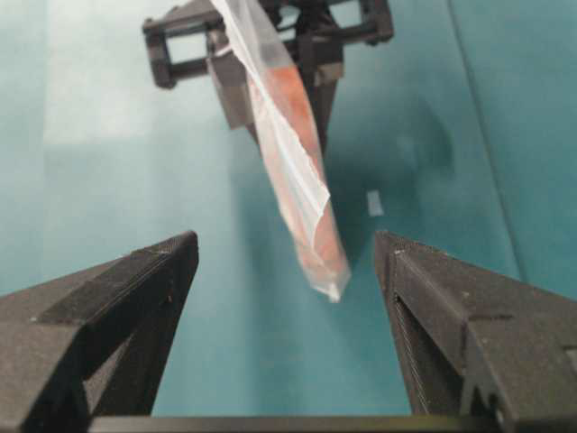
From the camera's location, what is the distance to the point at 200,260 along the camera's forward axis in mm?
415

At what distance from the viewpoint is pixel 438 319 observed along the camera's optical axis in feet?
0.323

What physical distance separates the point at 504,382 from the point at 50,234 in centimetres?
41.3

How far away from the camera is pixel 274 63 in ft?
0.961

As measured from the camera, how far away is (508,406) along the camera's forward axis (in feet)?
0.250

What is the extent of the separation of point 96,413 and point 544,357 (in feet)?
0.266

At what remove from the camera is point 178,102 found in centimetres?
46.1

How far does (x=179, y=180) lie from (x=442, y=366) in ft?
1.123

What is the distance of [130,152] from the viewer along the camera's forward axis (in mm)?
451

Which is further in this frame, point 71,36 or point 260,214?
point 71,36

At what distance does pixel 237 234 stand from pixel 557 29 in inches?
11.21

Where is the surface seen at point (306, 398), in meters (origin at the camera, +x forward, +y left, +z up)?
(0.375, -0.014, -0.110)

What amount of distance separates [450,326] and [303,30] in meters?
0.293

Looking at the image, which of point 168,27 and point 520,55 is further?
point 520,55

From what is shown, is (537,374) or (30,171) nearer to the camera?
(537,374)

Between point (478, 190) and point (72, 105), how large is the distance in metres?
0.320

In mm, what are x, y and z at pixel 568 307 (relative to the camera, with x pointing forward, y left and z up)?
(91, -44, -13)

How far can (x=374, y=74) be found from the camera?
1.463ft

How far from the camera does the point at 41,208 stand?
1.457ft

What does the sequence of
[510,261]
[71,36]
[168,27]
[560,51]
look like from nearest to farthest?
[168,27]
[510,261]
[560,51]
[71,36]

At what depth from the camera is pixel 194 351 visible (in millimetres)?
394

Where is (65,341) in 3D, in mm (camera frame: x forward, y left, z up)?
(86, 32, -17)

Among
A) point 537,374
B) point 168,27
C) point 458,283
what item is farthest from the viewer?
point 168,27
